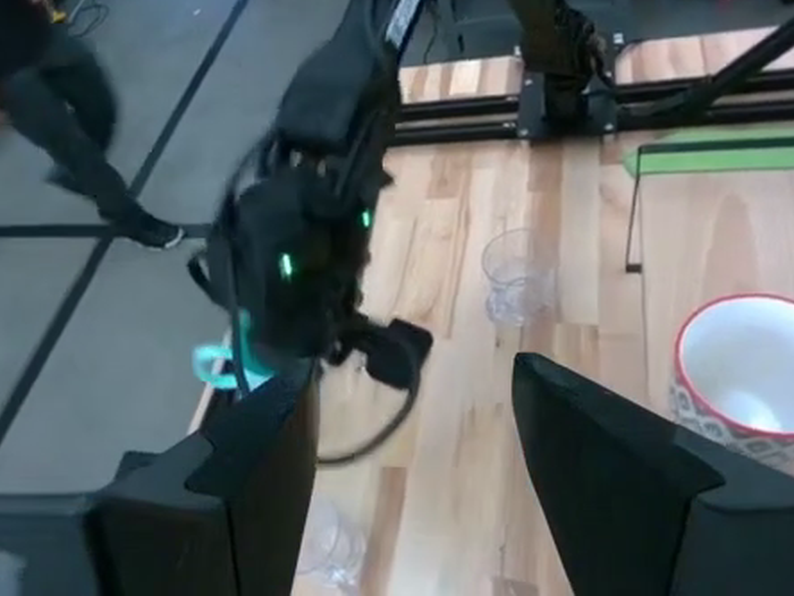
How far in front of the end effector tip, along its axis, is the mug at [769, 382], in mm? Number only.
181
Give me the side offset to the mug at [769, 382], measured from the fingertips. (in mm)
214 right
